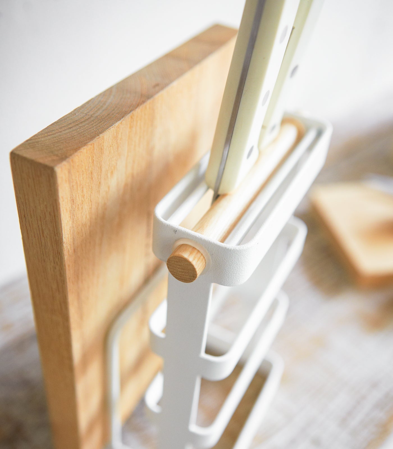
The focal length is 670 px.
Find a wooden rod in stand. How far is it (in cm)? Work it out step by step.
Location: (231, 206)
Edge pixels: (175, 276), (300, 122)
Span in pixels = √((300 - 175)² + (276 - 122)²) = 198 px
Physical span ≈ 9.5 cm
Depth = focal length × physical span / span in pixels = 670 × 9.5 / 198 = 32.1 cm
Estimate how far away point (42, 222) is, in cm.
29.6
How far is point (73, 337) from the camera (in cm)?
34.2
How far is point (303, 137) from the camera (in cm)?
38.7
